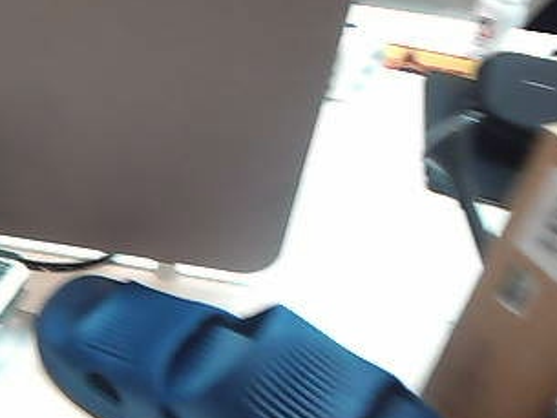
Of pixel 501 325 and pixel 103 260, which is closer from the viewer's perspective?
pixel 501 325

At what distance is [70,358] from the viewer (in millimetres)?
629

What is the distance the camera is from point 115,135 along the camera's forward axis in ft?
2.196

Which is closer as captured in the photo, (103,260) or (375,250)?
(103,260)

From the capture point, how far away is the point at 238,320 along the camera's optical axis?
642mm

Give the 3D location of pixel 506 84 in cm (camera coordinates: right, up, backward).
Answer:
(27.9, 15.4, -107.0)

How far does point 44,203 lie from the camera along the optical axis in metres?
0.713

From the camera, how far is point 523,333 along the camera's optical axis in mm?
536

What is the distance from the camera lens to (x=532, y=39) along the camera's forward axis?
1.366 meters

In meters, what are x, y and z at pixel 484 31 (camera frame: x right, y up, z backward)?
(0.290, 0.253, -1.224)

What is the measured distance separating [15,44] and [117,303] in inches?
8.60

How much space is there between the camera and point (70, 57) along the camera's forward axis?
2.049ft

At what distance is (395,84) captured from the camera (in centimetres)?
116.5

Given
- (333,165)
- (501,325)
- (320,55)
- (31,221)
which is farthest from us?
(333,165)

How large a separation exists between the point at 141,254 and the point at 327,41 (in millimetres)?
265

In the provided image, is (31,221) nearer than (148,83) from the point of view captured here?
No

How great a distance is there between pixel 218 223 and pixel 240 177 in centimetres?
5.3

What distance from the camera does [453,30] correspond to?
1.309 metres

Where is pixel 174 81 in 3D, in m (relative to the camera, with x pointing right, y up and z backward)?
(-0.080, 0.100, -0.638)

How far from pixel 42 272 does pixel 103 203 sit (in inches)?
3.64

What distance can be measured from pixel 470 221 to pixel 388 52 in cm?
60.4

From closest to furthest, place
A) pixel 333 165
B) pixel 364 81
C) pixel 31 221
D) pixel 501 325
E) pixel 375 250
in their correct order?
pixel 501 325 → pixel 31 221 → pixel 375 250 → pixel 333 165 → pixel 364 81

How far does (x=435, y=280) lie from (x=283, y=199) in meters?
0.215
